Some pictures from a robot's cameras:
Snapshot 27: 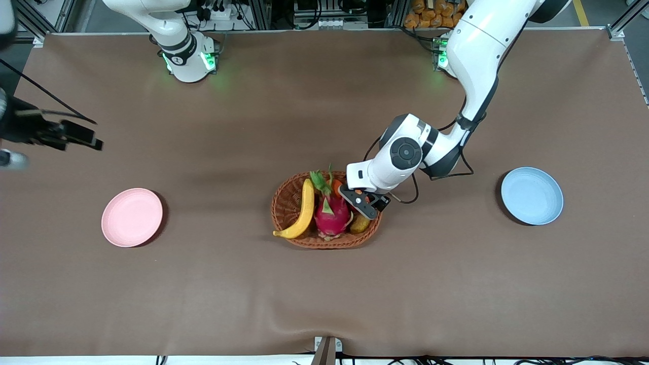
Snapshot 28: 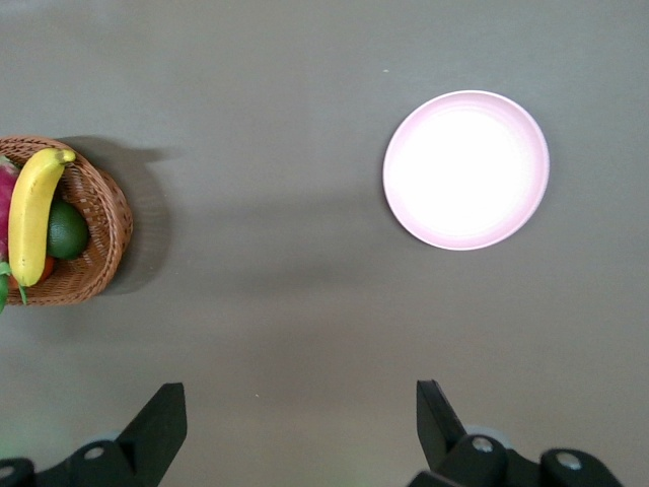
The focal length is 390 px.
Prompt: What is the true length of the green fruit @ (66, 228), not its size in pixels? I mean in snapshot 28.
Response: 3.1 in

